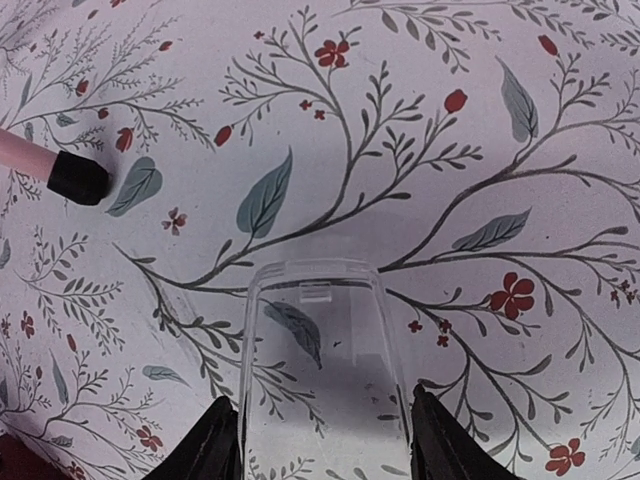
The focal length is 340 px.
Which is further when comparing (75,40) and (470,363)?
(75,40)

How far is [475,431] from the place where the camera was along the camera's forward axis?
0.099m

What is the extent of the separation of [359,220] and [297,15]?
0.086m

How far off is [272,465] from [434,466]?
7.0 centimetres

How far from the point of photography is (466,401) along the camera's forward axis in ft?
0.331

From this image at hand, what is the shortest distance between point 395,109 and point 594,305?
0.100 m

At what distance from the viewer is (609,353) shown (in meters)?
0.090

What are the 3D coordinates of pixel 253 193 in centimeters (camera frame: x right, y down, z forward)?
(-2.4, -1.6, 11.7)

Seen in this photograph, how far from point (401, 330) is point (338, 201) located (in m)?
0.047

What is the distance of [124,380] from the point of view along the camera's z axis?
128 mm

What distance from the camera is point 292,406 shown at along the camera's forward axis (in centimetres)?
11.2

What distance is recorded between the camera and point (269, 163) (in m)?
0.116

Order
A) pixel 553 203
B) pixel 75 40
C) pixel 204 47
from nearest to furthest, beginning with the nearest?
1. pixel 553 203
2. pixel 204 47
3. pixel 75 40

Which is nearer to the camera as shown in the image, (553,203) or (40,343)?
(553,203)

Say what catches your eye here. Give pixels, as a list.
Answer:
- clear plastic cover [316,349]

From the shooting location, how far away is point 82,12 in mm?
146

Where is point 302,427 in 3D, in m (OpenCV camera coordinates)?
(-0.007, 0.069, 0.112)

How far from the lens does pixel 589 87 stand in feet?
0.307
